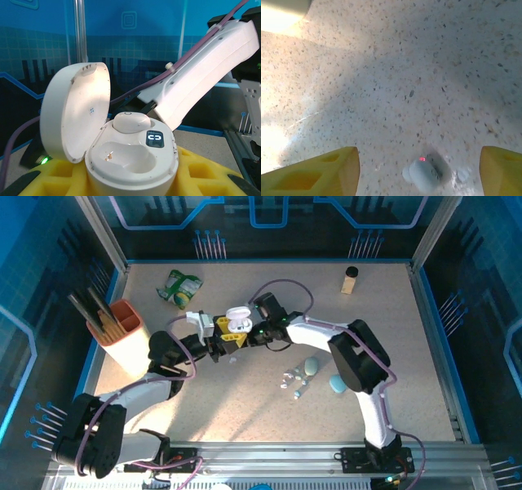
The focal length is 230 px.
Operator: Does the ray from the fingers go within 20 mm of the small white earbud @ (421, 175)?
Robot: No
